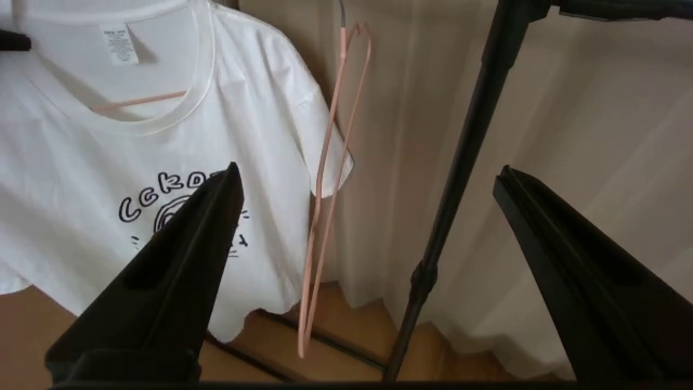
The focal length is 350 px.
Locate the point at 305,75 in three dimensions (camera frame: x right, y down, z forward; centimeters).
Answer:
(-6.0, -19.1, 54.7)

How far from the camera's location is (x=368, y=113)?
656mm

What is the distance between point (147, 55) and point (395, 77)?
14.63 inches

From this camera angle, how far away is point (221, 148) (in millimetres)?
547

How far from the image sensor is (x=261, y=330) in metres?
1.254

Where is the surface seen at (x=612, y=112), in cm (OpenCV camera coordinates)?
(35.8, -11.2, 45.6)

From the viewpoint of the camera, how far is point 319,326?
1.257 m

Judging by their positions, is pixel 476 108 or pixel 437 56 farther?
pixel 437 56

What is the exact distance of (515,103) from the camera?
1.708 feet

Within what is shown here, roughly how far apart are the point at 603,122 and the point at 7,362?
5.770ft

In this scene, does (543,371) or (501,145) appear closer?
(501,145)

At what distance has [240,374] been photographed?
1138 millimetres

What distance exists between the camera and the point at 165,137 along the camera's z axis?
0.484m

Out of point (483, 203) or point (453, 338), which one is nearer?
point (483, 203)

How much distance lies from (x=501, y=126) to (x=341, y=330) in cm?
95.2

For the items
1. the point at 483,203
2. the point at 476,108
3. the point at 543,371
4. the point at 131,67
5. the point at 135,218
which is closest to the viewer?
the point at 476,108

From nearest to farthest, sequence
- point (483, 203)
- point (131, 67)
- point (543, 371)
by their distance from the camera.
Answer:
point (131, 67) → point (483, 203) → point (543, 371)

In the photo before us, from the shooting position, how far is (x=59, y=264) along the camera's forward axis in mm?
487

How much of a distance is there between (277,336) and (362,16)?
3.595ft

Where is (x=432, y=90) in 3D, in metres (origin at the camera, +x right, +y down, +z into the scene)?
(0.144, -0.173, 0.564)

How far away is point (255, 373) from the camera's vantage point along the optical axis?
1144mm

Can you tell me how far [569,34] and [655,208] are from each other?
1.061 ft

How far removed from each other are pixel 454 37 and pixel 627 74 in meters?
0.216
